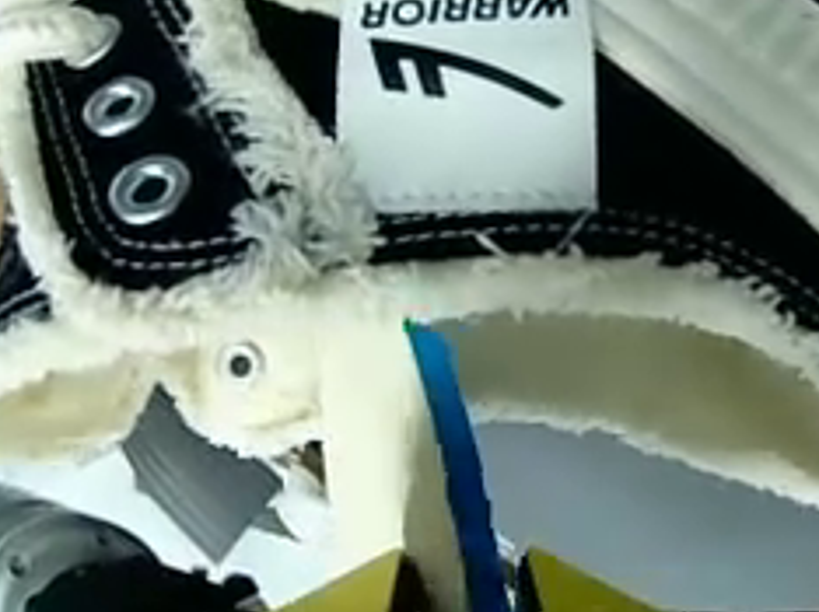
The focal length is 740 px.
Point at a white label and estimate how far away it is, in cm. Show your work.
Pixel: (467, 64)
Edge pixels: (336, 93), (592, 85)
Apparent span = sqrt((592 - 336)^2 + (93 - 85)^2) = 256 px
Physical span ≈ 3.3 cm
Depth = focal length * physical span / apparent span = 740 * 3.3 / 256 = 9.5 cm
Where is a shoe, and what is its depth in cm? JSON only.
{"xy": [708, 253], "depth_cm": 8.9}
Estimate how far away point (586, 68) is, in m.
0.09
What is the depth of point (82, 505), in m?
2.85
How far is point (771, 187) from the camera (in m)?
0.09
